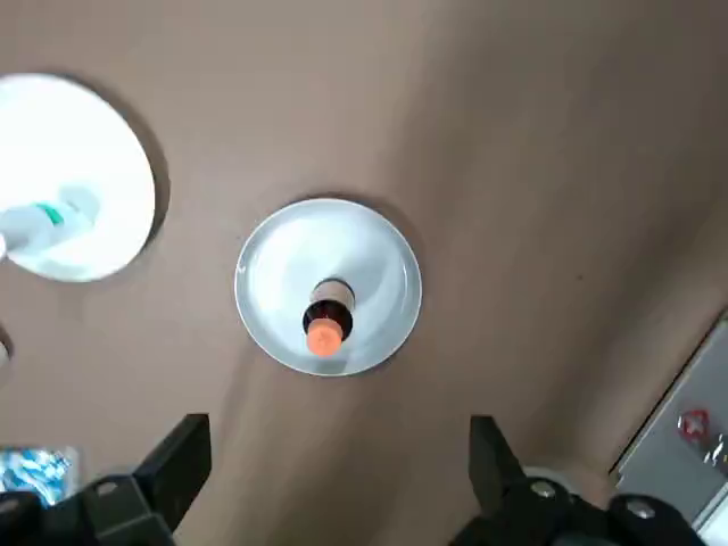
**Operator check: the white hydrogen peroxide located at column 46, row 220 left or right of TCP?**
left

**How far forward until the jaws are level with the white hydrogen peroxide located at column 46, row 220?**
approximately 8.9 inches

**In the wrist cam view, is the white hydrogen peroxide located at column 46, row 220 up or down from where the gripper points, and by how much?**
up by 2.9 inches

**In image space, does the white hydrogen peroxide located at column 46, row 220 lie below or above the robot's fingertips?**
above

